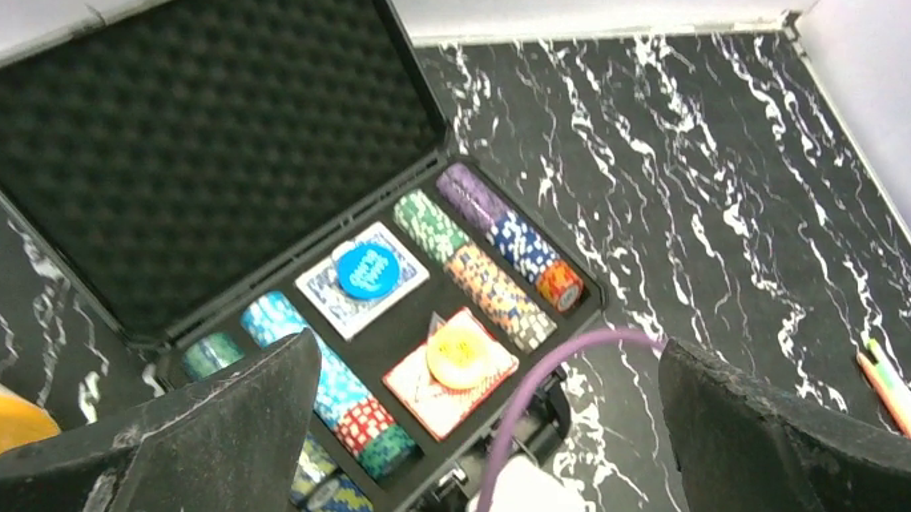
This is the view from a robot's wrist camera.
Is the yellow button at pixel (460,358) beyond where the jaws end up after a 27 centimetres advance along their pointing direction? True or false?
false
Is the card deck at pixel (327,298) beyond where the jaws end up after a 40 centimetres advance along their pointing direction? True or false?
false
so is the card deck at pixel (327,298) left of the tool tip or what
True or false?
true
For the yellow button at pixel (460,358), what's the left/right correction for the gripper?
left: 2.3 centimetres
